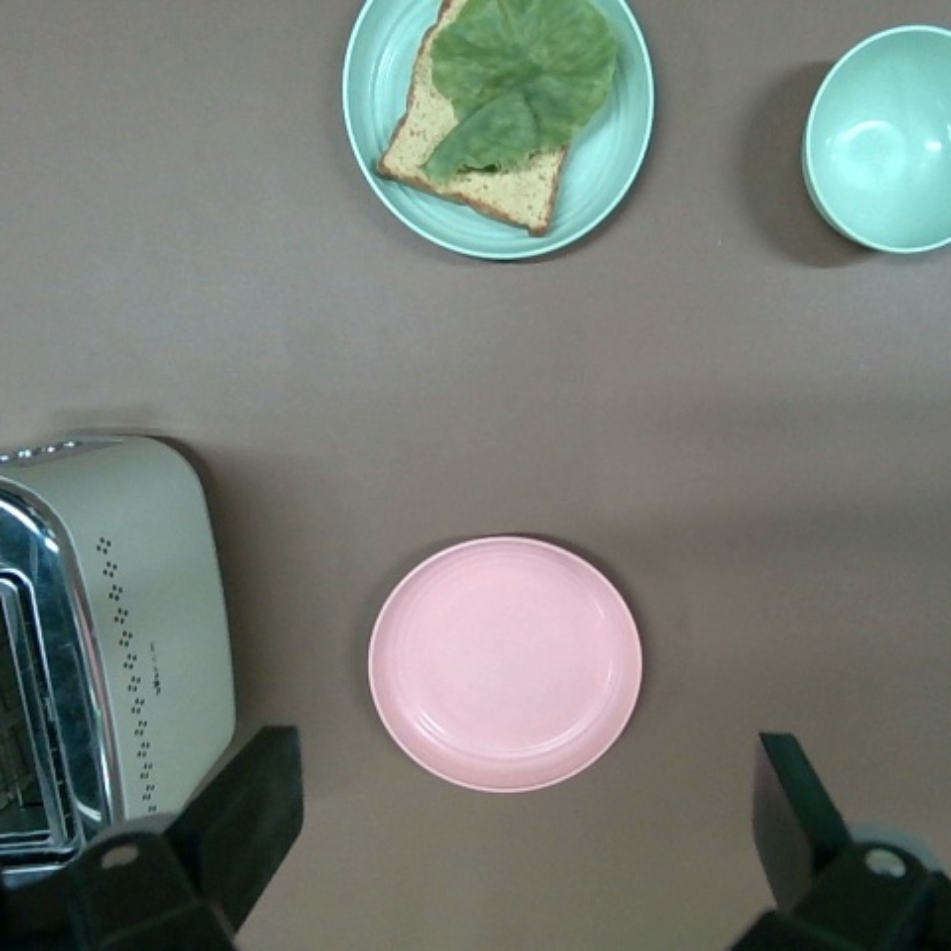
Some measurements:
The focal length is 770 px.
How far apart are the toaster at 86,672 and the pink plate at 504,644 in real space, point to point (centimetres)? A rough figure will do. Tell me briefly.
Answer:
Around 27 cm.
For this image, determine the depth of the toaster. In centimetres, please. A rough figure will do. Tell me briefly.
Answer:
Roughly 38 cm.
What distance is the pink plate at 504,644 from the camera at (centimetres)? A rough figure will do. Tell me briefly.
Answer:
Depth: 58 cm.
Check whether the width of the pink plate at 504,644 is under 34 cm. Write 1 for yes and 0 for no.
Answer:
1
